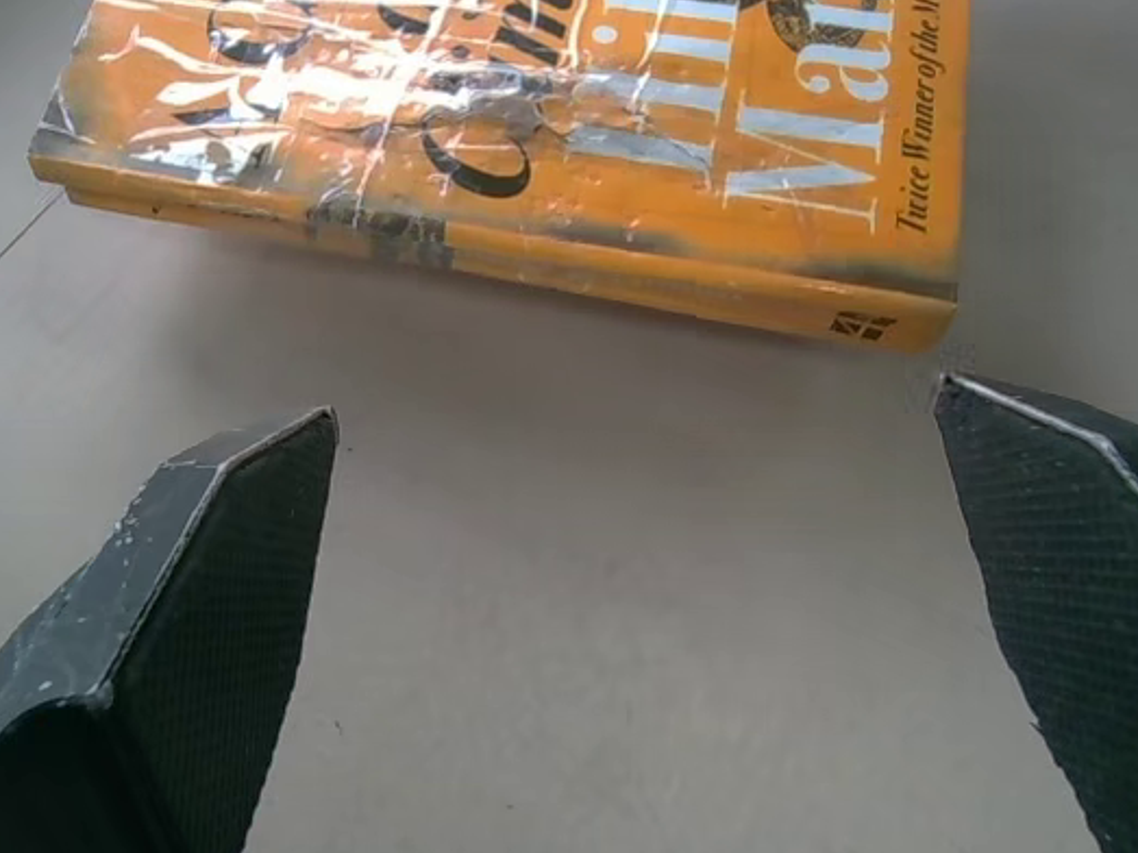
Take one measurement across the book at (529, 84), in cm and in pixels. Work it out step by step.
Physical span ≈ 22.0 cm
Edges: (68, 63), (963, 104)
Apparent span = √((963 - 68)² + (104 - 63)²) = 896 px
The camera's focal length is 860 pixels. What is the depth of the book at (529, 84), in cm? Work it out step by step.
Depth = focal length × physical span / apparent span = 860 × 22.0 / 896 = 21.1 cm
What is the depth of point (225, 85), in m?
0.21
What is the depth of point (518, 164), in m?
0.20
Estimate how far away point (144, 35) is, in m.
0.21
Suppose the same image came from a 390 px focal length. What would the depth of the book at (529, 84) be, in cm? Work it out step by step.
Depth = focal length × physical span / apparent span = 390 × 22.0 / 896 = 9.6 cm
